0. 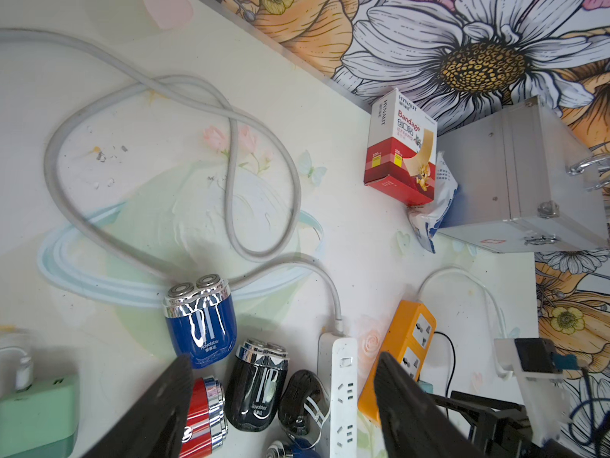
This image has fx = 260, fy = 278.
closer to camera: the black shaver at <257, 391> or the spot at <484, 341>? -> black shaver at <257, 391>
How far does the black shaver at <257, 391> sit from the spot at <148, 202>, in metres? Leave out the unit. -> 0.193
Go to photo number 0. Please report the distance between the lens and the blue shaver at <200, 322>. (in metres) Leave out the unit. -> 0.212
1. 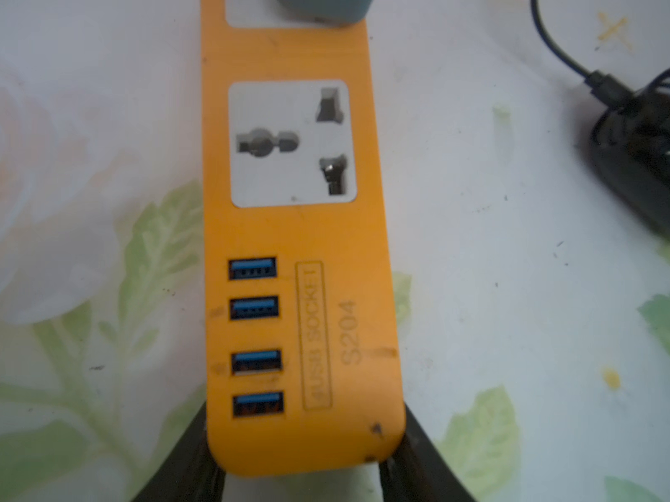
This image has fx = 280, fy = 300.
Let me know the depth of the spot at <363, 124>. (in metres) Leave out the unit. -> 0.081
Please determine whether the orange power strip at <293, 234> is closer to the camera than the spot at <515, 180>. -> yes
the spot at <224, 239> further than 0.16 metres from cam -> no
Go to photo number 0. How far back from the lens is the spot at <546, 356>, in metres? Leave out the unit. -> 0.295
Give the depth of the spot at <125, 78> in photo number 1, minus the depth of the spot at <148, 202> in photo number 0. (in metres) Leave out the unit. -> -0.123
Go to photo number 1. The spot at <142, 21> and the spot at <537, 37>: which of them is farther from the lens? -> spot at <537, 37>
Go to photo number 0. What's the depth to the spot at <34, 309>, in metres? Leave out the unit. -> 0.183
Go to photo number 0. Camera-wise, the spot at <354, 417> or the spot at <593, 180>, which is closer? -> spot at <354, 417>
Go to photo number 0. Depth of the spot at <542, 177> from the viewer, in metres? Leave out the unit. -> 0.350
